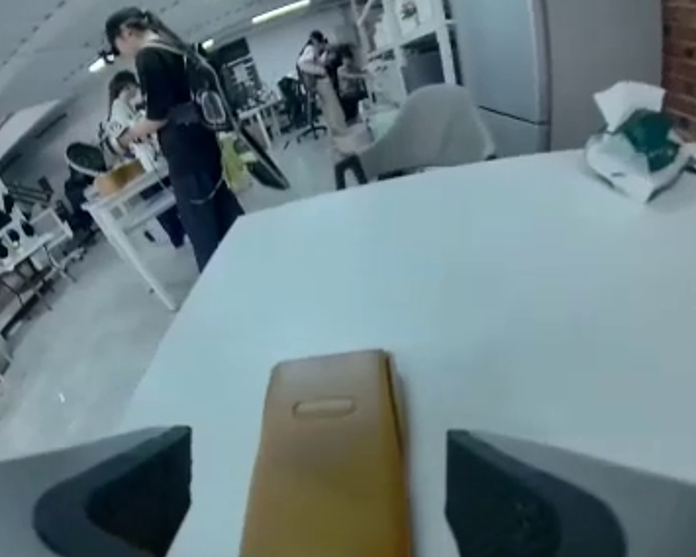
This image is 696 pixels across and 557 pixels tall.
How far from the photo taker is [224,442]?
17.3 cm

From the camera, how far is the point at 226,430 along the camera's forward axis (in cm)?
18.0

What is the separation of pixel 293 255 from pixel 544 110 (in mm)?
829

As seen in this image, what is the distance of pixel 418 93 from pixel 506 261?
3.087 ft

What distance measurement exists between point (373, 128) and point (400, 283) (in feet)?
7.739

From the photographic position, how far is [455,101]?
859mm

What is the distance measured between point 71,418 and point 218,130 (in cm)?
184.0

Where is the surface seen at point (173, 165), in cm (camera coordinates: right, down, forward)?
(-81.8, -54.4, 122.0)

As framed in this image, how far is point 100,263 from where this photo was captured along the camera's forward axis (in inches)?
118.93

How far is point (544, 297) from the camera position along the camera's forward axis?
0.208m

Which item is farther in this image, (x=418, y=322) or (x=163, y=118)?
(x=163, y=118)

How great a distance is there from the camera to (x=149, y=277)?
153.2 centimetres

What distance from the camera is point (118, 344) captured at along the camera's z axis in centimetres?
165.5

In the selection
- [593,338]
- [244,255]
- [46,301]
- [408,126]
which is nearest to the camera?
[593,338]

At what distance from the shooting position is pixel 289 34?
4588mm

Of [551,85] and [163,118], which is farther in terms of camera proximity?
[163,118]

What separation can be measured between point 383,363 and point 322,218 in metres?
0.259

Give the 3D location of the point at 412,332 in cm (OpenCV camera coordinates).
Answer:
(4.8, 3.9, 21.5)

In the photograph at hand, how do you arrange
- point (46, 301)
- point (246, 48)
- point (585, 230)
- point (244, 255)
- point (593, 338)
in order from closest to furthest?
point (593, 338), point (585, 230), point (244, 255), point (46, 301), point (246, 48)

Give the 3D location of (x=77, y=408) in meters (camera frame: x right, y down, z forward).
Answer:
(-1.606, 0.789, 1.271)

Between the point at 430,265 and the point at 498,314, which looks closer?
the point at 498,314

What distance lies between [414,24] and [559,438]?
6.030 ft

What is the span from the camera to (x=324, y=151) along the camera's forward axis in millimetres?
3812
